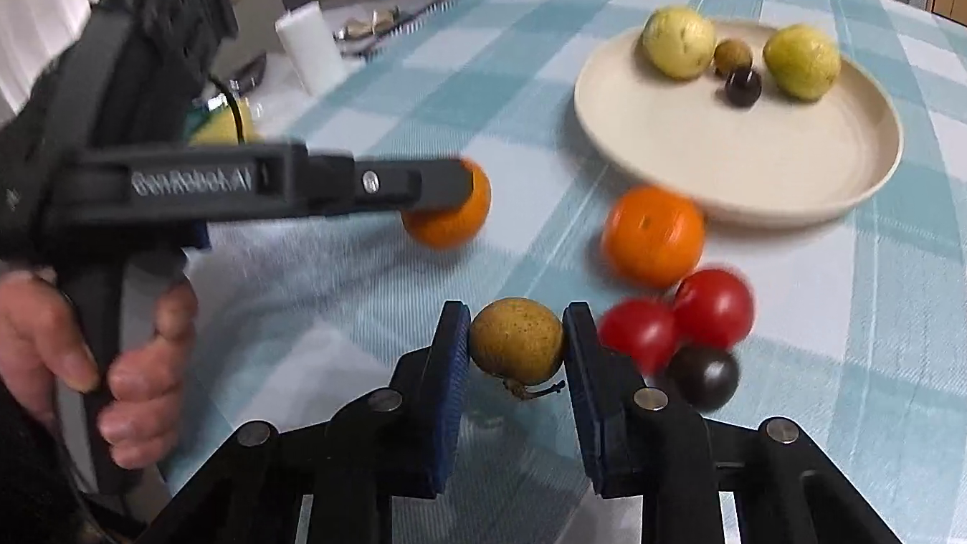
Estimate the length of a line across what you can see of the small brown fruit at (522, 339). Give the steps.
True size ≈ 2.4 cm
Edges: (493, 377), (547, 307)
Apparent size = sqrt((547 - 493)^2 + (377 - 307)^2) = 88 px
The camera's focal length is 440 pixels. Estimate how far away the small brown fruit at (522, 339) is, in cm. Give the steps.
Depth = focal length * true size / apparent size = 440 * 2.4 / 88 = 12.0 cm
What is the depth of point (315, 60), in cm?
58.3
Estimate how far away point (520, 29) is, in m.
0.371
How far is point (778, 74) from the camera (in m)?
0.228
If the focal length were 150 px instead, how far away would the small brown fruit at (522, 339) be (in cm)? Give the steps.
Depth = focal length * true size / apparent size = 150 * 2.4 / 88 = 4.1 cm
